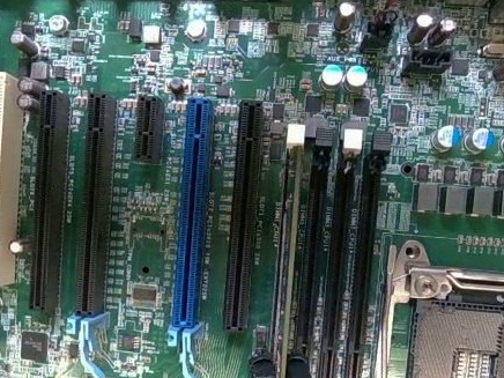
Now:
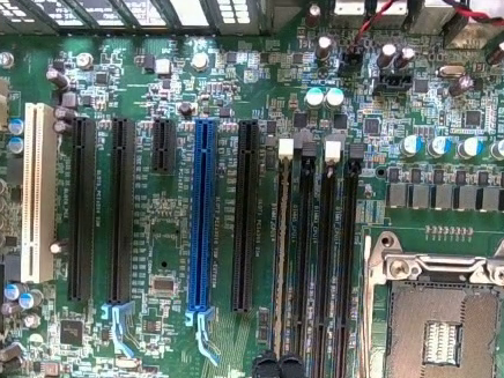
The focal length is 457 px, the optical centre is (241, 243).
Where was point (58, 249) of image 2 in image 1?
[19, 247]
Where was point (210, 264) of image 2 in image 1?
[201, 271]
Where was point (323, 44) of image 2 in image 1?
[344, 11]
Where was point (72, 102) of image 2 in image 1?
[42, 73]
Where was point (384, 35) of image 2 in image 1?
[417, 5]
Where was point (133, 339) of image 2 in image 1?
[106, 357]
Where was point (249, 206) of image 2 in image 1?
[248, 204]
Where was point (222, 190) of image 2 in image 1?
[217, 184]
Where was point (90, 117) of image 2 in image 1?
[63, 92]
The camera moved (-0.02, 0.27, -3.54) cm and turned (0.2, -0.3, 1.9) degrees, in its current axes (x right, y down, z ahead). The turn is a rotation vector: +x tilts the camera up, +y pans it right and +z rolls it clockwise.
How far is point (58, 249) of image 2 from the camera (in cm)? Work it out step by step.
Match in image 1: (19, 247)
Lens distortion: small
With the camera's turn undone = (19, 247) rotated by (-0.2, 0.3, -1.9) degrees = (22, 256)
Disparity in x = 22 - 58 = -36 px
Pixels from centre = 22 - 241 = -219 px
Depth = (focal length * move right - pixels from centre * move ahead) / disparity = (457 * (-0.02) - (-219) * (-3.54)) / (-36) = (-9.14 - 775.26) / (-36) = -784.4 / (-36) = 21.8 cm
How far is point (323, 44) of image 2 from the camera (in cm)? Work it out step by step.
Match in image 1: (344, 11)
Lens distortion: small
With the camera's turn undone = (344, 11) rotated by (-0.2, 0.3, -1.9) degrees = (339, 9)
Disparity in y = 9 - 44 = -35 px
Pixels from centre = 9 - 243 = -234 px
Depth = (focal length * move down - pixels from centre * move ahead) / disparity = (457 * 0.27 - (-234) * (-3.54)) / (-35) = (123.39 - 828.36) / (-35) = -704.97 / (-35) = 20.1 cm
